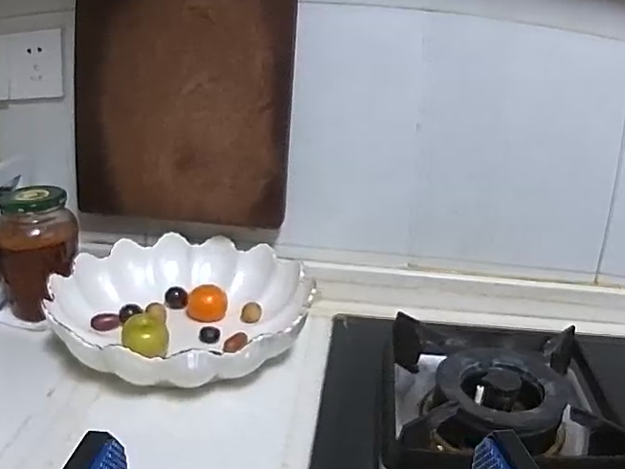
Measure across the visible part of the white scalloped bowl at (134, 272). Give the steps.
Actual size ≈ 27.1 cm
Opposite edges: (45, 303), (306, 316)
Size in the image = √((306 - 45)² + (316 - 303)²) = 261 px
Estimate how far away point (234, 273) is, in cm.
70.8
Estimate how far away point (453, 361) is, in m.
0.513
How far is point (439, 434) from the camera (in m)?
0.459
